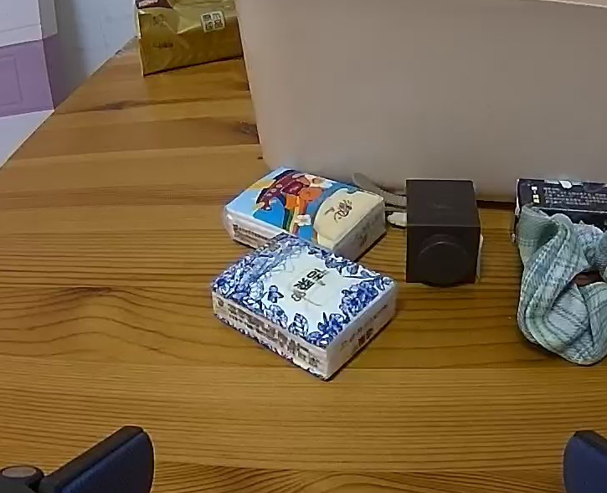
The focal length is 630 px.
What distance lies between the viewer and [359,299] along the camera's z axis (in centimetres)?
23.5

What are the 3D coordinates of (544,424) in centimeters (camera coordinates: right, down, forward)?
(8.5, 6.3, 20.3)

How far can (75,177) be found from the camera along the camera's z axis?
39.0 centimetres

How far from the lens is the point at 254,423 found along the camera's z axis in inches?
8.57

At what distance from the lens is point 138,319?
0.270 metres

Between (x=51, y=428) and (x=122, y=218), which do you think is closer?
(x=51, y=428)

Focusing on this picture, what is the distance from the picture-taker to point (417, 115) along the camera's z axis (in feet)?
0.950

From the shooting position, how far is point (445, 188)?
0.915 ft

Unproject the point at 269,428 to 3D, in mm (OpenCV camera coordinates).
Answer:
(-13, 64, 215)

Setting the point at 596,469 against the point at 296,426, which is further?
the point at 296,426

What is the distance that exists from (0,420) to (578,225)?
256mm

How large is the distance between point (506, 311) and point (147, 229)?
189mm

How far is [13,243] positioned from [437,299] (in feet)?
0.773

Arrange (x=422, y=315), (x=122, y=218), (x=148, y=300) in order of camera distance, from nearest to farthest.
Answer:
1. (x=422, y=315)
2. (x=148, y=300)
3. (x=122, y=218)

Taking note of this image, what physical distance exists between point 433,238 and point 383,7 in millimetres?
104

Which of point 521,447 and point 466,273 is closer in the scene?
point 521,447

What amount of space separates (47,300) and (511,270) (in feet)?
0.726

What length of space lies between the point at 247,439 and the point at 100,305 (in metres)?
0.109

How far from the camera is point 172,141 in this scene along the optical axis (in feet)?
1.363

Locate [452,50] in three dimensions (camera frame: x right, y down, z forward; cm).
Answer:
(6.5, -8.8, 26.5)

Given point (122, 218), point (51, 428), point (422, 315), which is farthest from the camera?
point (122, 218)

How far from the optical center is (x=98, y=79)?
1.787 feet

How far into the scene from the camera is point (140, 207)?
34.8 cm
